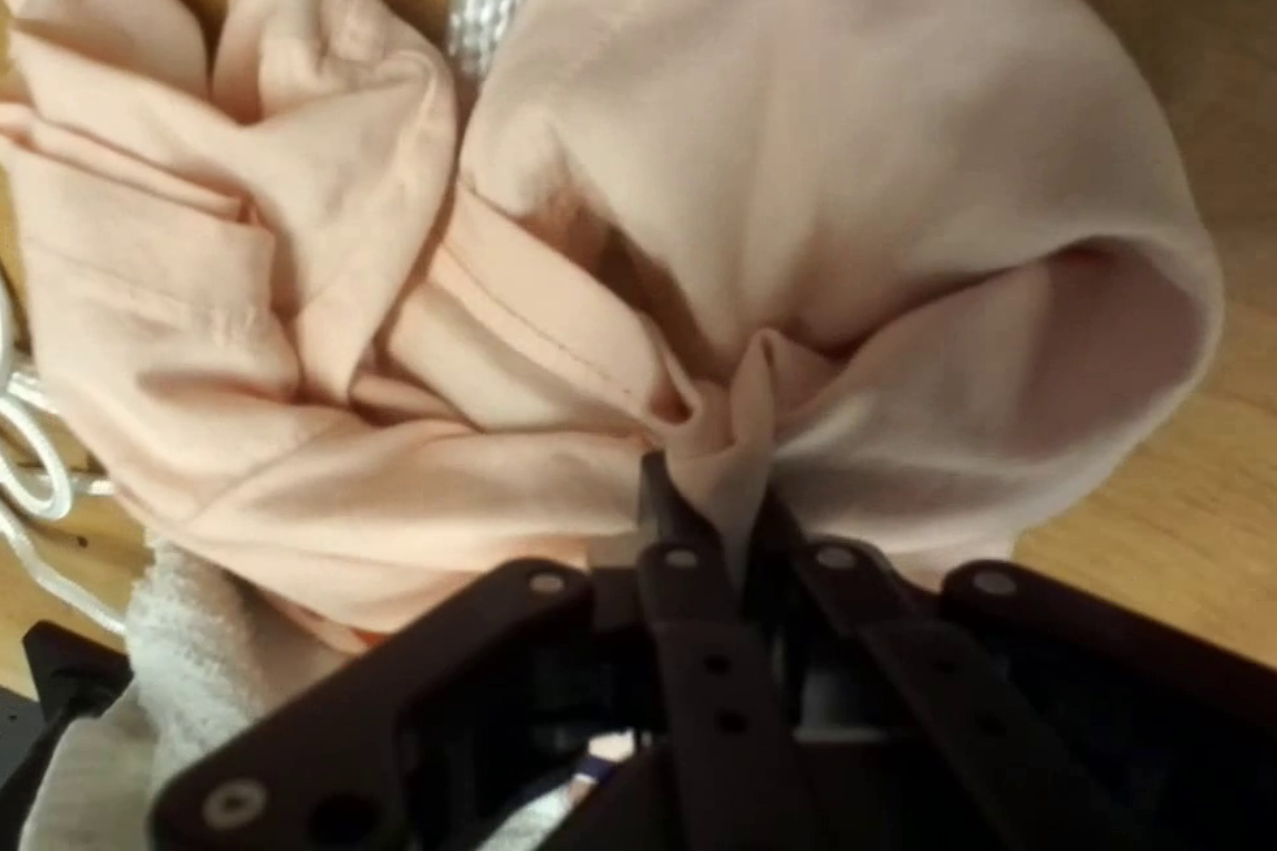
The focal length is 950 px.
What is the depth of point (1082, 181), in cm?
14.3
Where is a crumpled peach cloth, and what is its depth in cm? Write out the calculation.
Location: (529, 370)
Opposite edges: (27, 280), (1219, 280)
Size in the image = 1219 − 27 = 1192 px
Physical size ≈ 20.5 cm
Depth = focal length × physical size / size in the image = 950 × 20.5 / 1192 = 16.3 cm
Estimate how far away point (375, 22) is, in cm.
17.7
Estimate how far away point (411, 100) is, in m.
0.176
